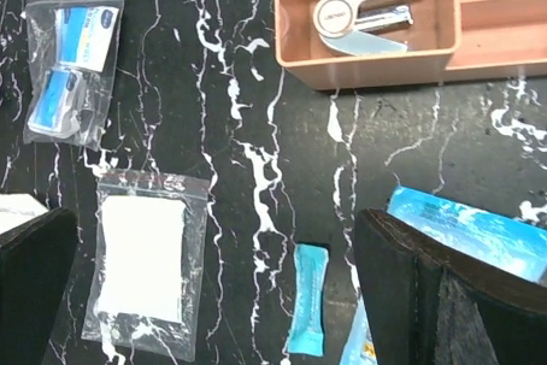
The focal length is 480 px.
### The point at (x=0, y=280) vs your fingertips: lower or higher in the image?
In the image, the point at (x=0, y=280) appears lower than the fingertips.

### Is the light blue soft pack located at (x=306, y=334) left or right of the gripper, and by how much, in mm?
Lining my fingers up with the light blue soft pack located at (x=306, y=334) takes a sideways move of 54 mm right.

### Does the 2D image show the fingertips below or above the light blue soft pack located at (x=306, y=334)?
In the 2D image, the fingertips are above the light blue soft pack located at (x=306, y=334).

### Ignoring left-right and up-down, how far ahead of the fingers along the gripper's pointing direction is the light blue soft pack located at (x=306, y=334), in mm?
Ignoring sideways offset, the light blue soft pack located at (x=306, y=334) is ahead of the fingertips along the gripper's axis by 31 mm.

